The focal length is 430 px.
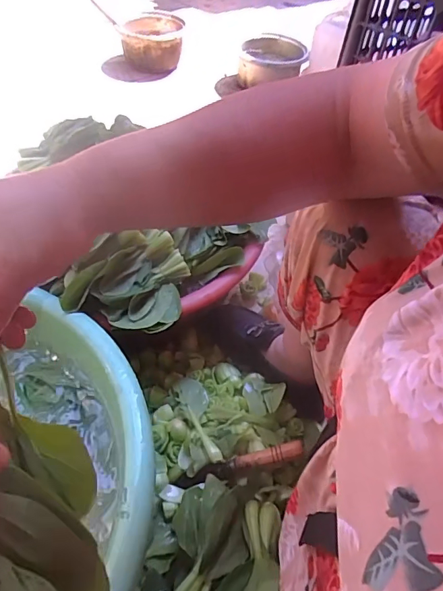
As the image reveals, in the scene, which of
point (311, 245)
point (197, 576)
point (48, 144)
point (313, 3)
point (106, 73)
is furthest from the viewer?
point (313, 3)

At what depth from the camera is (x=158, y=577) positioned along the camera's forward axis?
0.543 meters

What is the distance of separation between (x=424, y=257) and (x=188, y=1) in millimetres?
2409

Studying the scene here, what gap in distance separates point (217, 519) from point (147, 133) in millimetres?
462

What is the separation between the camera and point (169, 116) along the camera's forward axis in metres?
1.841

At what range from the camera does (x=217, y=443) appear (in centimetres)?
64.9

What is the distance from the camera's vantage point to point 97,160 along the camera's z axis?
0.254 meters

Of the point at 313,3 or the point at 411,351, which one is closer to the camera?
the point at 411,351

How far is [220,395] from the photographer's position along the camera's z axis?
2.332ft

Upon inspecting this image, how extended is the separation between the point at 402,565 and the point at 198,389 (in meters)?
0.540

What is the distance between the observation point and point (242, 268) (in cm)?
71.1

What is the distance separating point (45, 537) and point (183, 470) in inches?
16.48

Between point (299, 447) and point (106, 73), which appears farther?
point (106, 73)

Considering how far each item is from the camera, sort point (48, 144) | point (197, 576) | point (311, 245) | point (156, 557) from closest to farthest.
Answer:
point (311, 245), point (197, 576), point (156, 557), point (48, 144)

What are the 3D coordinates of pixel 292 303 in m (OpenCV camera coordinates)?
(0.070, 0.008, 0.425)

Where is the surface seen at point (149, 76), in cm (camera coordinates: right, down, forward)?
(-27.0, -81.8, 158.0)

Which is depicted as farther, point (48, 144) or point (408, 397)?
point (48, 144)

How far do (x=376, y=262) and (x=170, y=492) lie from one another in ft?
1.441

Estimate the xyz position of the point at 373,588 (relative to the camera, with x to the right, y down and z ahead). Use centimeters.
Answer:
(6.2, 11.9, 18.1)

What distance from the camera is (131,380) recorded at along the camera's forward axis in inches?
21.55

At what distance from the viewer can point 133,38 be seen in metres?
1.496

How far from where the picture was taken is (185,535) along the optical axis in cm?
54.9

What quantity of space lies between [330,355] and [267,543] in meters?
0.274
